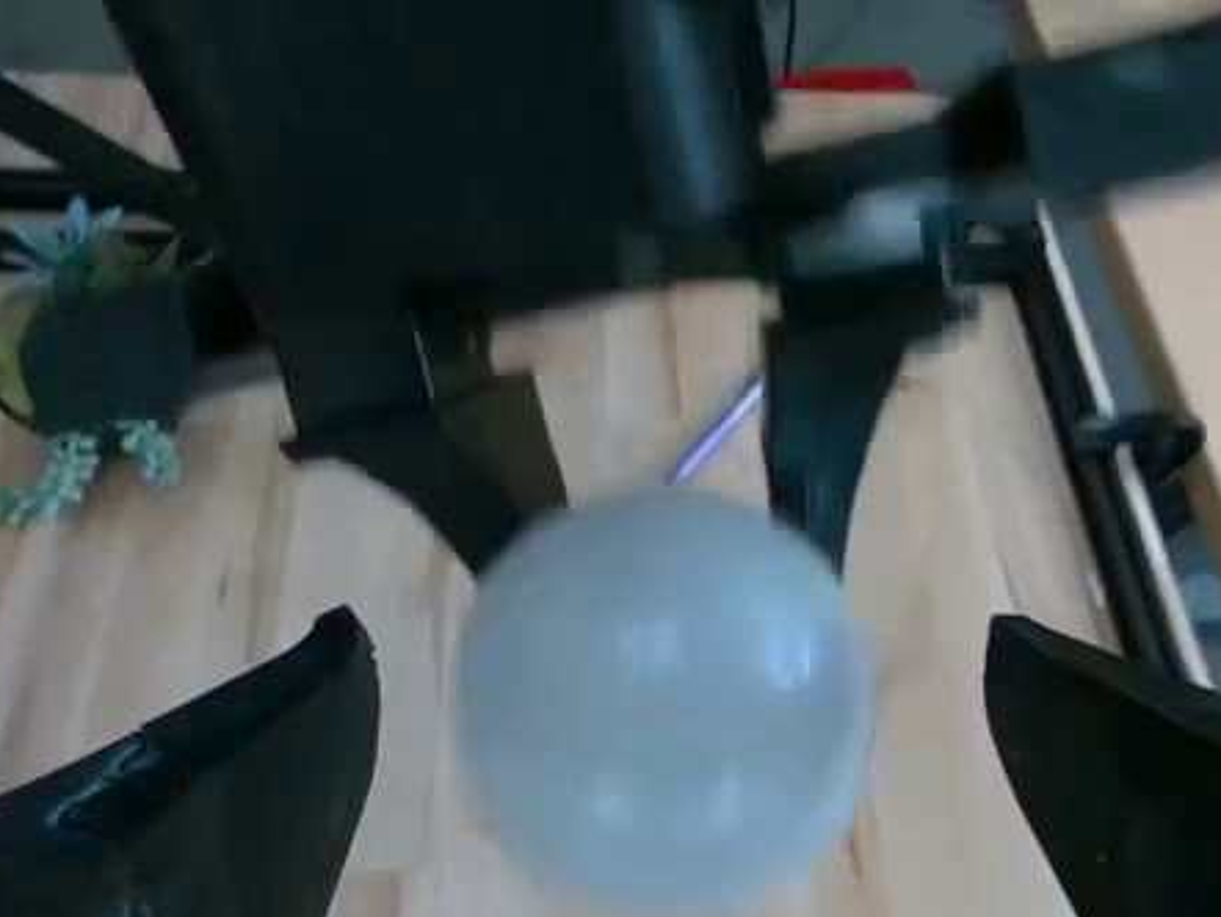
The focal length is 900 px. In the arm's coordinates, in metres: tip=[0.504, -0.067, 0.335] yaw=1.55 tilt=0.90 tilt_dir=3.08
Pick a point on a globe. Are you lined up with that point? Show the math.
Globe: at (658, 702)
Spot straight below the gripper: (687, 656)
Gap right in the image ~ -0.003 m
Gap up in the image ~ -0.006 m
Image right, in the arm's axes = (cos(yaw), sin(yaw)) = (cos(1.55), sin(1.55)) = (0.021, 1.000)
Image up, in the arm's axes = (-sin(yaw), cos(yaw)) = (-1.000, 0.021)
Move = gap right * image right + gap up * image up = -0.003 * (0.021, 1.000) + (-0.006) * (-1.000, 0.021) = (0.006, -0.003) m
Goal = tip + move = (0.504, -0.067) + (0.006, -0.003) = (0.510, -0.070) m
Length of the move = sqrt(0.006**2 + (-0.003)**2) = 0.007 m
Lined up (within 0.02 m)? 0.007 < 0.02, so yes
